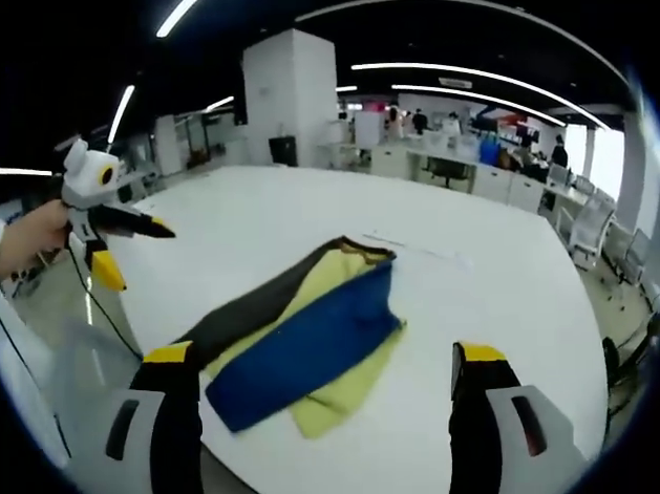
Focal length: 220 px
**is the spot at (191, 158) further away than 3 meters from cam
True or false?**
True.

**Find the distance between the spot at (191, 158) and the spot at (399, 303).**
About 7.902 meters.

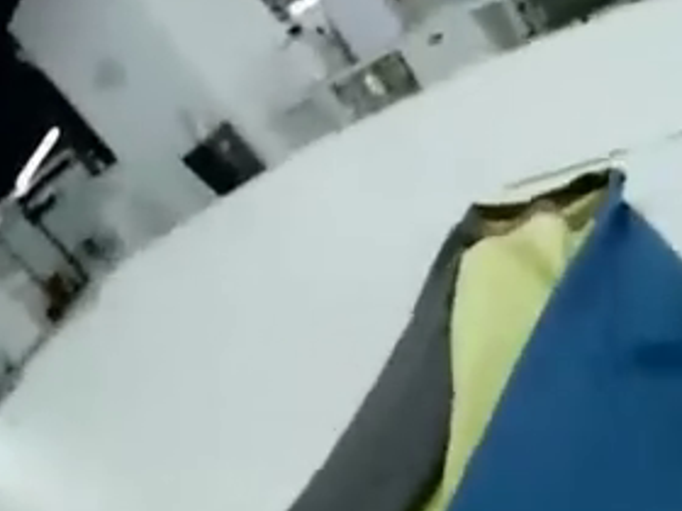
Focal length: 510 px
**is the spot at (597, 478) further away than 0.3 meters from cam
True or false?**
False.

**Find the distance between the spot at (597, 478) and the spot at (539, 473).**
About 0.028 meters.

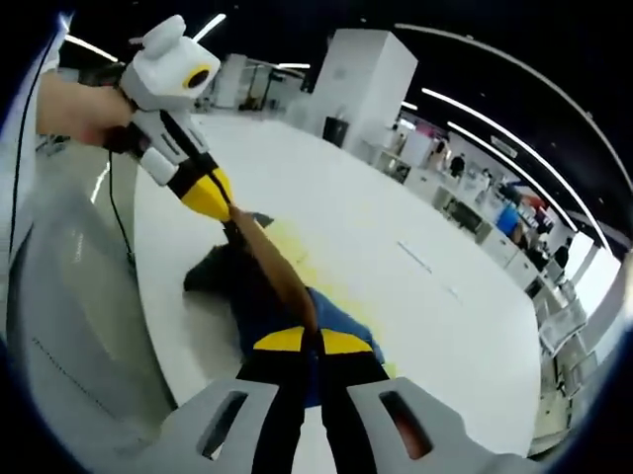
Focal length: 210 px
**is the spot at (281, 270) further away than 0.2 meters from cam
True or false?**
False.

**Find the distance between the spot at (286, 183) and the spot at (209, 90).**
About 6.458 meters.

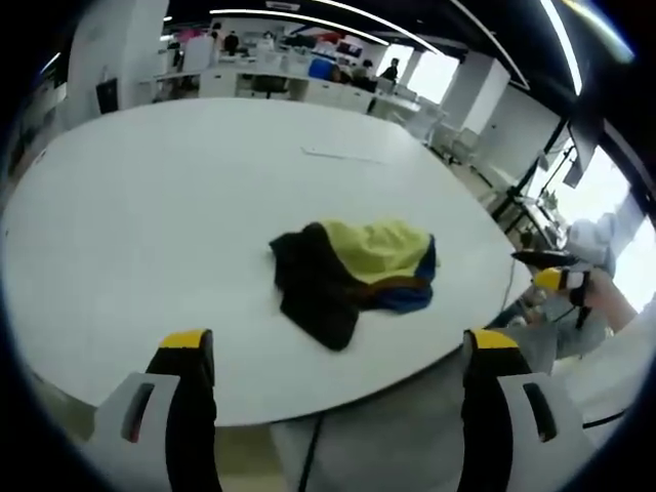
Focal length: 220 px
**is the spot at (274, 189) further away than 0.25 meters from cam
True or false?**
True.

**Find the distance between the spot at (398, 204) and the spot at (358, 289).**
About 0.315 meters.

